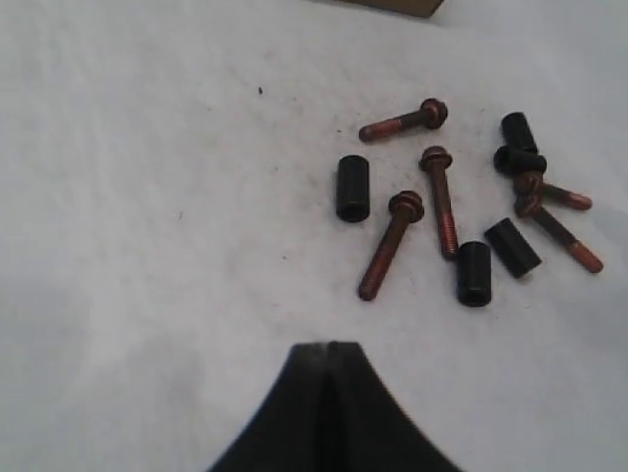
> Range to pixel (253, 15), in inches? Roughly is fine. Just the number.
15
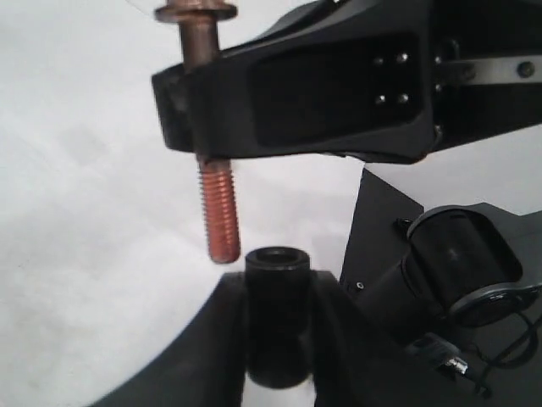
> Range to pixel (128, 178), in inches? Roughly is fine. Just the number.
17
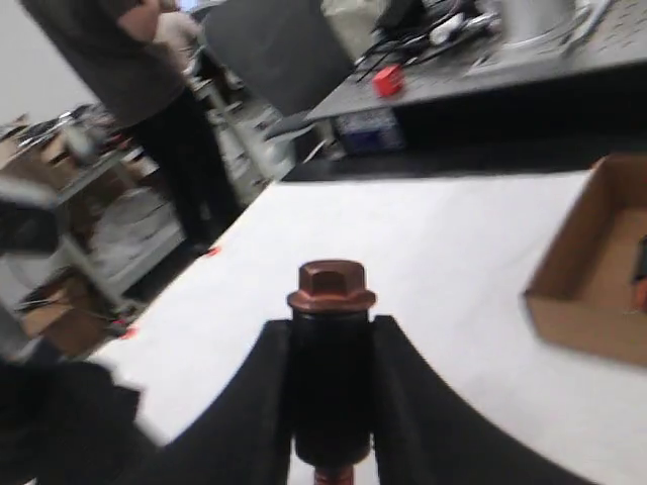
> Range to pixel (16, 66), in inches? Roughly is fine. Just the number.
111
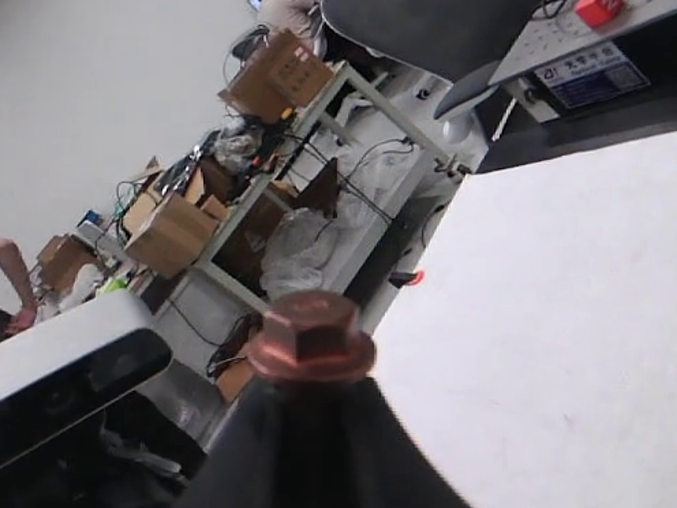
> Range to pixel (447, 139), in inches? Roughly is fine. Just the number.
62
